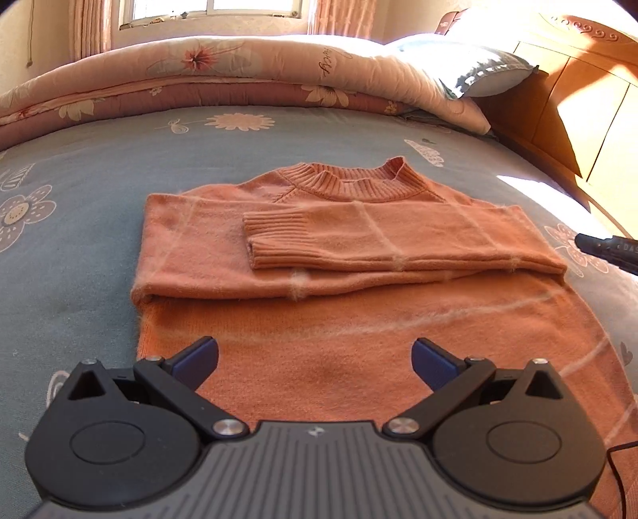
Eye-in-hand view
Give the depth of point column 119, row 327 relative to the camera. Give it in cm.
18.5

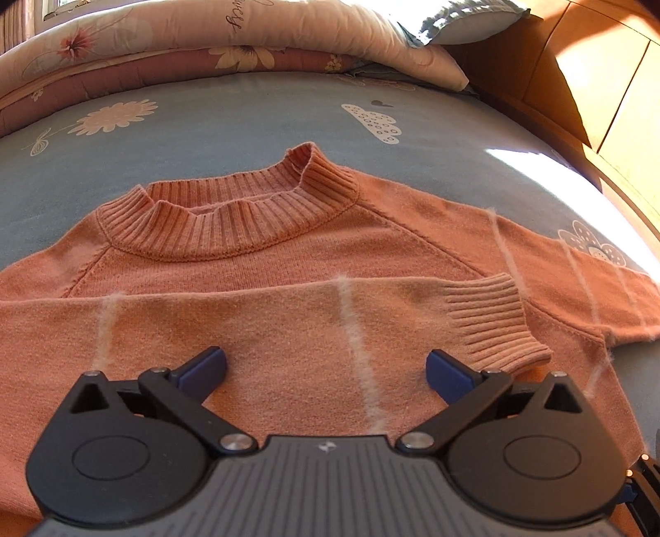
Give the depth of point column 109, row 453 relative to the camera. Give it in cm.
4.6

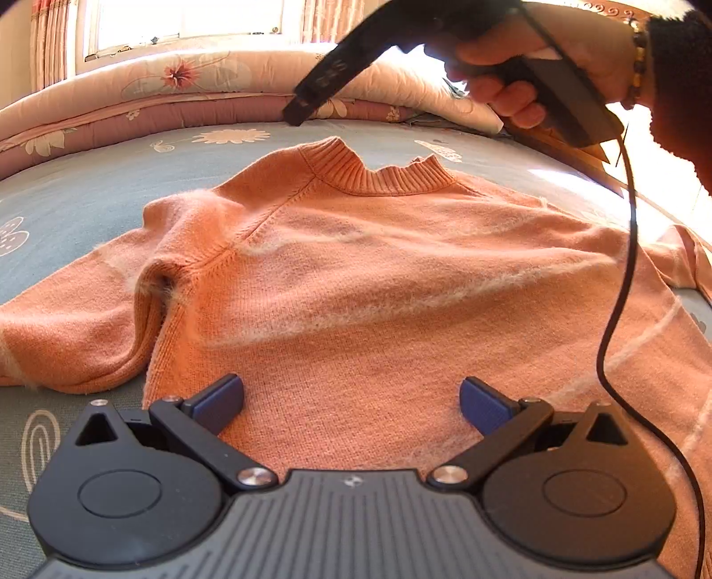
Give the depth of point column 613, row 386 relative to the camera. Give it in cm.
15.4

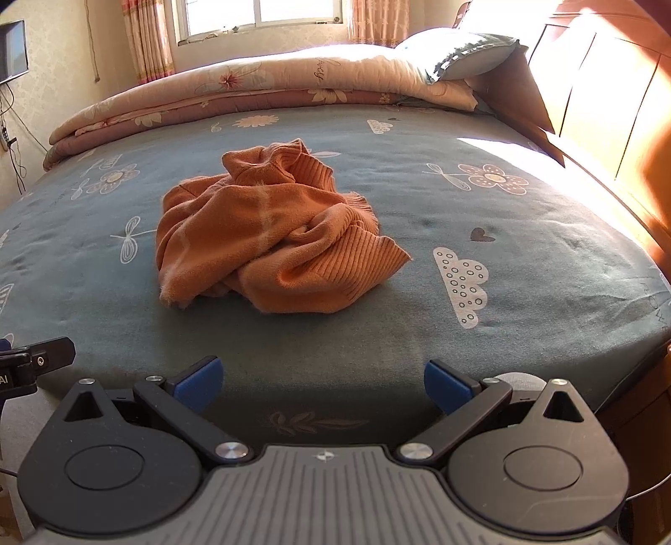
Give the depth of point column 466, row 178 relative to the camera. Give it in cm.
56.0

